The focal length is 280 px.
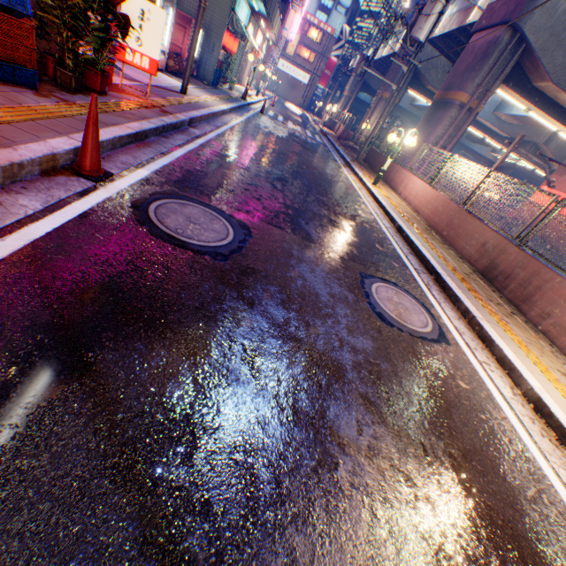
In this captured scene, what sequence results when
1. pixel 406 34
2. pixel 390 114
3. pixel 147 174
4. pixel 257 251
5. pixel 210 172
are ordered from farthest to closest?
pixel 390 114 → pixel 406 34 → pixel 210 172 → pixel 147 174 → pixel 257 251

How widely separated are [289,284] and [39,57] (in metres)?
5.06

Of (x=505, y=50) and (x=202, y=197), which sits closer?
(x=202, y=197)

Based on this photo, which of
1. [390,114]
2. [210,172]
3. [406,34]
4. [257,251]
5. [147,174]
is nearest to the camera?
[257,251]

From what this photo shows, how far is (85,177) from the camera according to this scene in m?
3.22

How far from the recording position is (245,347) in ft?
7.71

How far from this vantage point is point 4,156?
8.44 ft

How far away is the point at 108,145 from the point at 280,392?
4.05 meters

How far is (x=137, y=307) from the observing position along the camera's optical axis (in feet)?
7.18

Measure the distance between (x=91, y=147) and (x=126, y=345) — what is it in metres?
2.54

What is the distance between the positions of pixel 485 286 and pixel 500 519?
19.5ft

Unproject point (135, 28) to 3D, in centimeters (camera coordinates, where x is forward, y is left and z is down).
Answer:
(583, 303, -524)

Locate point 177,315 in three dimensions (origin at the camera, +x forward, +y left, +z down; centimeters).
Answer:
(230, 86, 26)

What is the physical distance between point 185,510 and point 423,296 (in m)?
4.80

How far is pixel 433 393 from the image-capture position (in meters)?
2.98

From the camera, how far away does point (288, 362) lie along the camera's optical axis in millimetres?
2430

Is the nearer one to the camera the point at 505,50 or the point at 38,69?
the point at 38,69

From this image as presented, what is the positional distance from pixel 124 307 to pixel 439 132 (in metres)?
18.3

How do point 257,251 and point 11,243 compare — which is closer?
point 11,243

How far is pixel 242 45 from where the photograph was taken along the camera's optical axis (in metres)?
20.6

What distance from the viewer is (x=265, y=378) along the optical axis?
2.20 meters

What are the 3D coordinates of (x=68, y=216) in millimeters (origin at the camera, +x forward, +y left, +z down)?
(2650, 2008, -625)

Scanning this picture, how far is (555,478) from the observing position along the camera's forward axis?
2773mm
